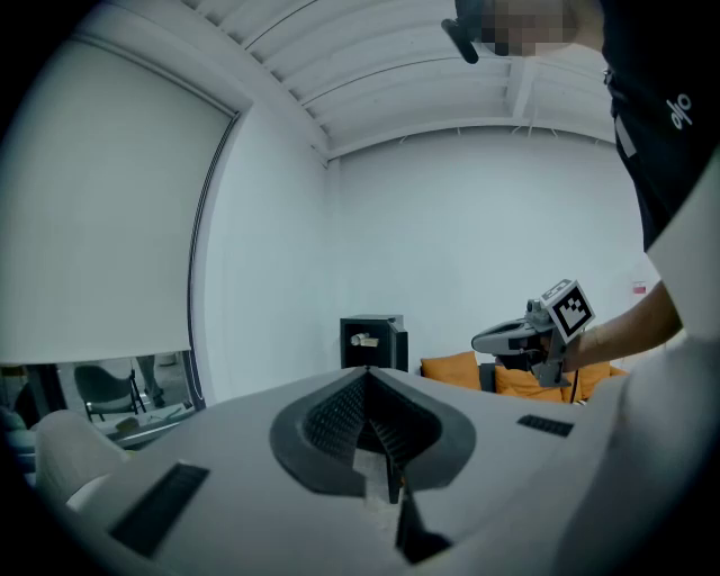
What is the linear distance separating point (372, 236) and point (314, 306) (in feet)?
2.58

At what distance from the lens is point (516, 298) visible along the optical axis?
1.01 meters

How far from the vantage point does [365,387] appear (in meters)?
0.09

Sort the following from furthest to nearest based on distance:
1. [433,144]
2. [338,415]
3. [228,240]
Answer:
[433,144]
[228,240]
[338,415]

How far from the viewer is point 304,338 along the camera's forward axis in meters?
1.25

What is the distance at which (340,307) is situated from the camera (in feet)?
4.85

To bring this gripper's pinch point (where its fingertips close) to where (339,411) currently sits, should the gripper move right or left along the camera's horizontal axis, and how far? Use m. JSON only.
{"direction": "left", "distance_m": 0.019}

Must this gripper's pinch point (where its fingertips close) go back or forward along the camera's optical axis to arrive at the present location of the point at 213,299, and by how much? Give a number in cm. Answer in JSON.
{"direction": "forward", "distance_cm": 55.4}

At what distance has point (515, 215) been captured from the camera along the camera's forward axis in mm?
1029

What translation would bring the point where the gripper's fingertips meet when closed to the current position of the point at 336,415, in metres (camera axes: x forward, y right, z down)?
(-0.041, -0.020, 0.009)

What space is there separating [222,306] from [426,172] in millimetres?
1806

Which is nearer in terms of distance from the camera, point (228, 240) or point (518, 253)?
point (228, 240)

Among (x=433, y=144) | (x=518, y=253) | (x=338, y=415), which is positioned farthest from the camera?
(x=433, y=144)

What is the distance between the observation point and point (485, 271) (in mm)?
1115

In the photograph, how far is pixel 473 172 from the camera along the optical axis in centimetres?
116.3

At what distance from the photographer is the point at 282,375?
101.2cm

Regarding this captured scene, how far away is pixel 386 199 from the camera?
4.708 feet

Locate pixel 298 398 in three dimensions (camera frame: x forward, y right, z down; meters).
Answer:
(0.064, -0.028, 0.050)

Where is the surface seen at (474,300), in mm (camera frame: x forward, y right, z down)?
(1134, 832, 115)

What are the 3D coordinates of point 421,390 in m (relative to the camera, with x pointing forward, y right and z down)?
(0.070, 0.028, 0.050)

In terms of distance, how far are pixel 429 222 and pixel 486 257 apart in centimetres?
52.8

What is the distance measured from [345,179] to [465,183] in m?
1.15

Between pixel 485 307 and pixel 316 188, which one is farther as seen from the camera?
pixel 316 188

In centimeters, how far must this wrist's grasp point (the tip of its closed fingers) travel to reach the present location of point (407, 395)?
4.5

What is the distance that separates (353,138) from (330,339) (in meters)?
2.01

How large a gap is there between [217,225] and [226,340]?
0.59 meters
